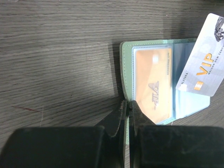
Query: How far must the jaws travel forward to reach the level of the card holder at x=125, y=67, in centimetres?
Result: 1.8cm.
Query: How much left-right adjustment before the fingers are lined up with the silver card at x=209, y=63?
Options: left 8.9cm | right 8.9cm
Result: right 8.9cm
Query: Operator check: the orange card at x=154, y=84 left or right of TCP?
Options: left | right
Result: right
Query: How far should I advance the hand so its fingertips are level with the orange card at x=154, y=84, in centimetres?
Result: 1.9cm.
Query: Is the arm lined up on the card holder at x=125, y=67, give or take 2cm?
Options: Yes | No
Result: No
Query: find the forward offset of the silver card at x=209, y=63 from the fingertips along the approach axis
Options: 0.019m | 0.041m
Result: 0.041m
